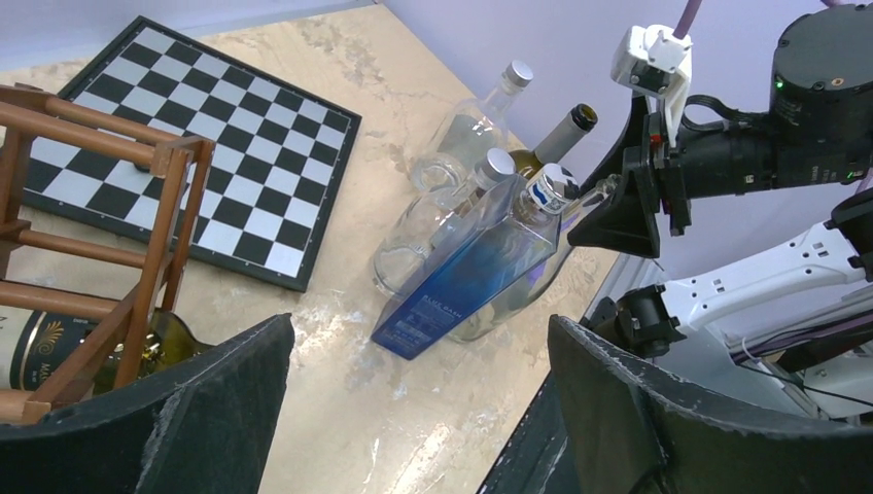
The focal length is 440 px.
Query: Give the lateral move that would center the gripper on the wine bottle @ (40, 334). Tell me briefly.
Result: Around 26.2 centimetres left.
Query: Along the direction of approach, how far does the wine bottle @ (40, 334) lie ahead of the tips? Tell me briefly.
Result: 7.3 centimetres more.
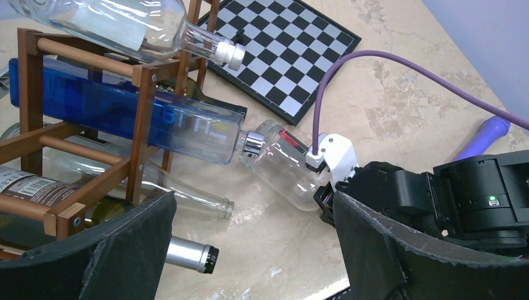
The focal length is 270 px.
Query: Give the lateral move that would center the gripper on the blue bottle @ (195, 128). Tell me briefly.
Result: Around 8.2 centimetres left.
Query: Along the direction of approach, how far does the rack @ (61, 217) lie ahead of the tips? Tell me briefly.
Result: 1.6 centimetres more.
